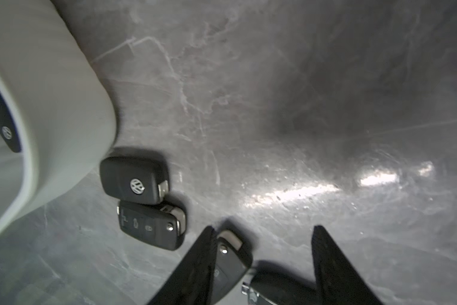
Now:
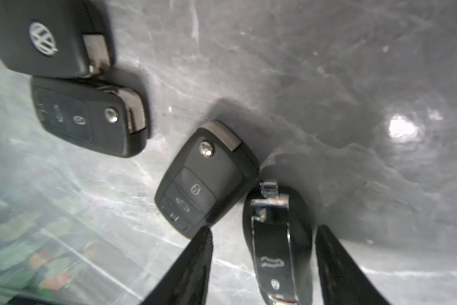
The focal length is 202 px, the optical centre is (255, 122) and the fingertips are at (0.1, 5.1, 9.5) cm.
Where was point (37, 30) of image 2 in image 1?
[135, 182]
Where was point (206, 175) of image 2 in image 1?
[222, 264]
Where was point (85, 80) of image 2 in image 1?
[155, 205]
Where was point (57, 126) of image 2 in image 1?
[133, 230]
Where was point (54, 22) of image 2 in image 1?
[145, 179]
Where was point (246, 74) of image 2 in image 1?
[244, 205]
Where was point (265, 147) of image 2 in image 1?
[256, 244]
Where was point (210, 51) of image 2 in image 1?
[225, 191]
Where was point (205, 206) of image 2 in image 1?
[221, 284]
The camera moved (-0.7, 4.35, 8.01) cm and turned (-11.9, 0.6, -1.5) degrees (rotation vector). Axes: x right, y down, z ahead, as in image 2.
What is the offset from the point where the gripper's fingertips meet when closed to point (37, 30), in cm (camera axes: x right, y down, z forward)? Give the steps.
Same point in image 1: (135, 182)
Lens distortion: small, but non-square pixels can throw off triangulation
Depth by eye ≈ 8.5 cm
Right of the camera ≈ -9.2 cm
Down from the camera ≈ -3.6 cm
From the fingertips = (right, down, depth) - fingertips = (-9.2, -3.6, 8.5) - (0.1, 5.1, 9.5) = (-9.3, -8.7, -1.0) cm
Between the fingers? no
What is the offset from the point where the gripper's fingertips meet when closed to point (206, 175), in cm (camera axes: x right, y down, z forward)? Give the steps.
Same point in image 1: (222, 264)
Lens distortion: small, but non-square pixels can throw off triangulation
Depth by eye ≈ 8.6 cm
Right of the camera = (x - centre x) × depth / focal length = (206 - 255) × 8.6 / 202 = -2.1 cm
Down from the camera = (y - centre y) × depth / focal length = (175 - 122) × 8.6 / 202 = 2.3 cm
From the fingertips = (right, down, depth) - fingertips = (-2.1, 2.3, 8.6) - (0.1, 5.1, 9.5) = (-2.2, -2.8, -0.9) cm
Between the fingers? no
